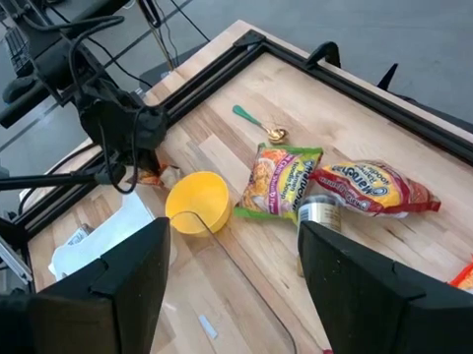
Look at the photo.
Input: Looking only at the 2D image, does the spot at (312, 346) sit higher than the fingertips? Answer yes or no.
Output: no
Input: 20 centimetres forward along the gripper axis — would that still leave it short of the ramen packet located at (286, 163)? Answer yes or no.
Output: yes
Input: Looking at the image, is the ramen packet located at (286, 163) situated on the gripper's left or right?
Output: right
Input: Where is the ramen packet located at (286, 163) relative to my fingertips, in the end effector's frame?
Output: right: 12.0 centimetres; down: 10.6 centimetres; forward: 40.3 centimetres
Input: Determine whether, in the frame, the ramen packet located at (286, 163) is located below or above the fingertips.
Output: above
